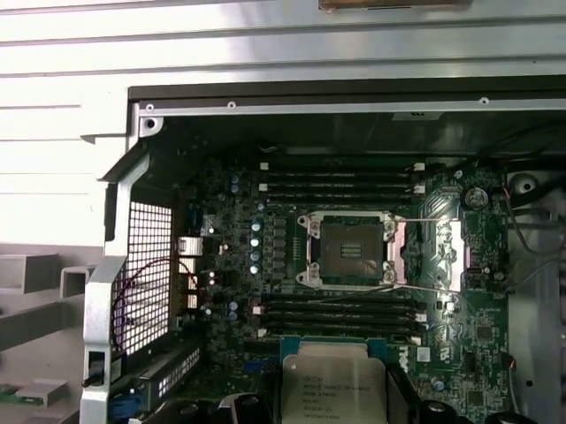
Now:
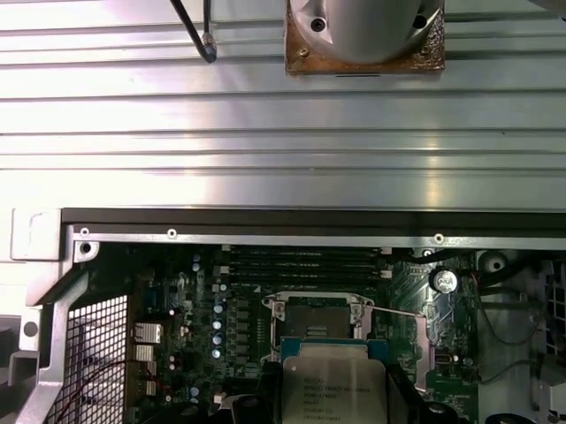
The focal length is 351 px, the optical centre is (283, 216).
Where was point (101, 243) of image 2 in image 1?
[164, 118]
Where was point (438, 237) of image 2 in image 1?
[483, 100]
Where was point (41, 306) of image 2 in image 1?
[106, 184]
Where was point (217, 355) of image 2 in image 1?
[254, 271]
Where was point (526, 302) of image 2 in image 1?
[556, 221]
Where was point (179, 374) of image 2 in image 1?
[218, 291]
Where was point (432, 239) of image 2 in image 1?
[477, 103]
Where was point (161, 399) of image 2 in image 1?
[201, 313]
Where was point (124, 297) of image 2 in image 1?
[169, 210]
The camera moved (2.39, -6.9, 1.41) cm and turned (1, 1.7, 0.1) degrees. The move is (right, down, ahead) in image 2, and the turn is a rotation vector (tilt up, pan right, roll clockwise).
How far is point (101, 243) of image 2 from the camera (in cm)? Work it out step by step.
Match in image 1: (164, 118)
Lens distortion: small
Corrected for the turn = (164, 118) rotated by (-1, -1.7, -0.1) degrees = (153, 124)
Disparity in y = 124 - 243 = -119 px
Pixels from centre = 124 - 216 = -92 px
Depth = (focal length · move down - pixels from centre · move ahead) / disparity = (351 · (-6.9) - (-92) · 1.41) / (-119) = (-2421.9 - (-129.72)) / (-119) = -2292.18 / (-119) = 19.3 cm
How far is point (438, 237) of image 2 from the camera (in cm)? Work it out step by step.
Match in image 1: (483, 100)
Lens distortion: small
Corrected for the turn = (483, 100) rotated by (-1, -1.7, -0.1) degrees = (468, 108)
Disparity in y = 108 - 237 = -129 px
Pixels from centre = 108 - 216 = -108 px
Depth = (focal length · move down - pixels from centre · move ahead) / disparity = (351 · (-6.9) - (-108) · 1.41) / (-129) = (-2421.9 - (-152.28)) / (-129) = -2269.62 / (-129) = 17.6 cm
